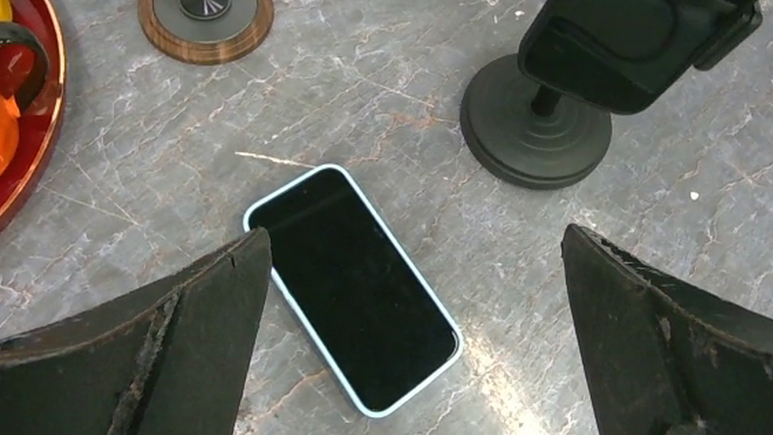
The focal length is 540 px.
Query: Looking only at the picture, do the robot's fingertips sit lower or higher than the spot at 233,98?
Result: Lower
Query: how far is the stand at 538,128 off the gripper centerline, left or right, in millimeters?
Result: Right: 86 millimeters
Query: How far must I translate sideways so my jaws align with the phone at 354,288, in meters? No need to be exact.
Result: Left: 0.04 meters
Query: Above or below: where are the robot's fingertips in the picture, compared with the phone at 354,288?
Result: Above
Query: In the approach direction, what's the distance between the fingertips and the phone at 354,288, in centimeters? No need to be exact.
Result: 7 centimeters
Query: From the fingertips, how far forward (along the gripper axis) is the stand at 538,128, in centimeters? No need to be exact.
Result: 19 centimeters
